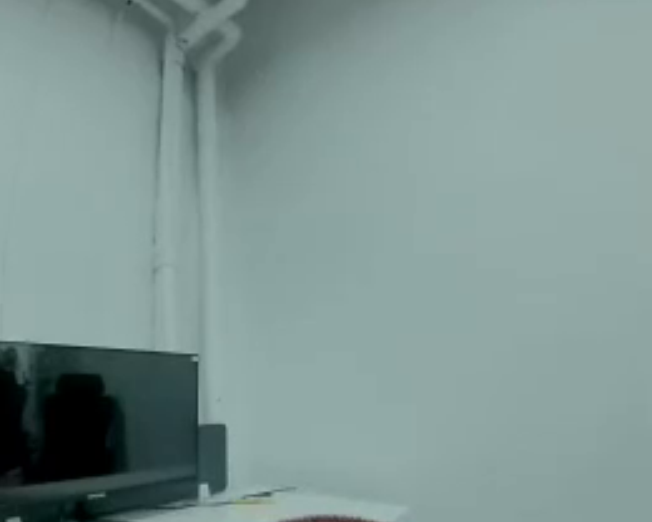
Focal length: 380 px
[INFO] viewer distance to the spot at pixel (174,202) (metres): 1.35
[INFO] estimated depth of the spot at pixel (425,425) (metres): 1.09
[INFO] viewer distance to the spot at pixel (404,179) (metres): 1.37
